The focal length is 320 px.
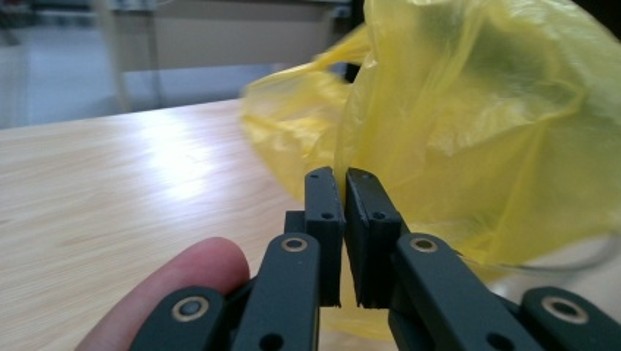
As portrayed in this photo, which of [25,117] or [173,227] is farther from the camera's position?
[25,117]

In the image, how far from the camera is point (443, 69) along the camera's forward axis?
0.392 feet

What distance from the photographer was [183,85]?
2040 mm

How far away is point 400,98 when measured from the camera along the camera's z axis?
121 millimetres

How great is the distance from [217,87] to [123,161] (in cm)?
185.8

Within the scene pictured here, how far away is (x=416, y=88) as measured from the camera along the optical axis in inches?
4.77

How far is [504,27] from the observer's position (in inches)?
4.73

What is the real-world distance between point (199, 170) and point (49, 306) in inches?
7.83

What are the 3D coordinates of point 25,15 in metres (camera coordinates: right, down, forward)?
(-2.568, -1.449, 2.856)

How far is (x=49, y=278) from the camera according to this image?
0.252 metres

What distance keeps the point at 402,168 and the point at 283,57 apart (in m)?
1.835

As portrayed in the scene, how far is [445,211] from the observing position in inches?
5.47

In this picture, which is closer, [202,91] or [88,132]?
[88,132]

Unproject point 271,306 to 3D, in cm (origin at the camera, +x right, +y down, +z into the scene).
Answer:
(-0.7, 2.2, 5.3)

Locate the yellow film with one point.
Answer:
(476, 132)

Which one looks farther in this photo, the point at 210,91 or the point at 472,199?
the point at 210,91

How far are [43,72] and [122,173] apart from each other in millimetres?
2355

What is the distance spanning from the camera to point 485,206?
0.134 meters
